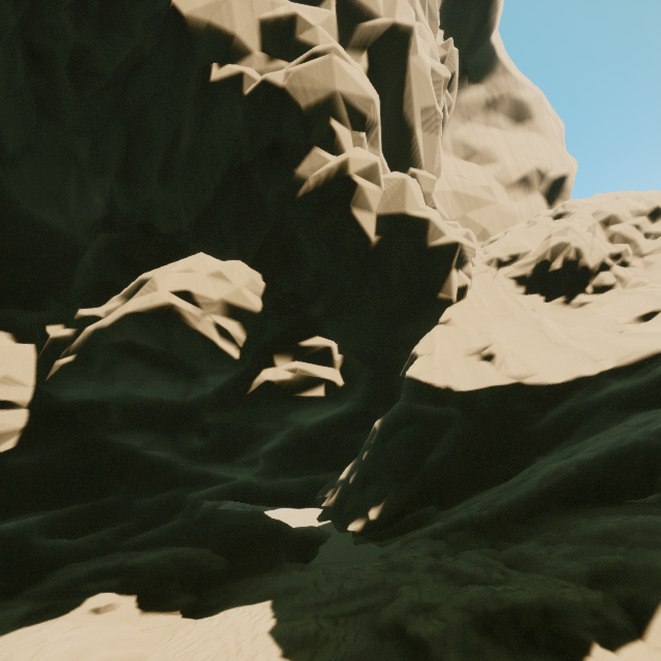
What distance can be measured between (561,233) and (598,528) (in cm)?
1056

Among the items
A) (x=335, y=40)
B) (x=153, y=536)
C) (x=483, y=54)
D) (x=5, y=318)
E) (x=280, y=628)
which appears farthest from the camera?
(x=483, y=54)

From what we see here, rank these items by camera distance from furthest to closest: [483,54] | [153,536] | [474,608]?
[483,54] > [153,536] > [474,608]

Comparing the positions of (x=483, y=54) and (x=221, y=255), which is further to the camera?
(x=483, y=54)

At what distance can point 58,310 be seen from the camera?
42.0ft

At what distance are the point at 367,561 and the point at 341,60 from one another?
64.3 feet

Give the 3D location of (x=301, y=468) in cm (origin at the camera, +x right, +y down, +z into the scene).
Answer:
(-125, 587, 1408)

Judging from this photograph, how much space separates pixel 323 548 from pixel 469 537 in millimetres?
59829

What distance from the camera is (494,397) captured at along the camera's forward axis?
766 centimetres

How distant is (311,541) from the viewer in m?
16.6

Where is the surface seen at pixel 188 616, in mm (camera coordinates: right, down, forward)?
(-4901, 9856, 11406)

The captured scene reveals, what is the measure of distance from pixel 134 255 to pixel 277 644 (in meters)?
13.0

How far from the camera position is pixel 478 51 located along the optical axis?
2247 centimetres

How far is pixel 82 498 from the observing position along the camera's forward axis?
463 inches

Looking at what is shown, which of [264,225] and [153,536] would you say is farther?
[153,536]

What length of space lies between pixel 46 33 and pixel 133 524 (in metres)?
19.5

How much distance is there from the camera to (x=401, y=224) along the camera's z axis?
1198 cm

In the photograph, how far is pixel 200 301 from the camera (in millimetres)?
9633

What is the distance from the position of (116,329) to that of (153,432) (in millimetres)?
4596

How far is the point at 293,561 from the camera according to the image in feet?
50.1

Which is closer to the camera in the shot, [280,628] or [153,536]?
[280,628]

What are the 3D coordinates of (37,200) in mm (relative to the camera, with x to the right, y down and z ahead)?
(-12493, -5530, 14102)

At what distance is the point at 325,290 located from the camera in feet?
41.1
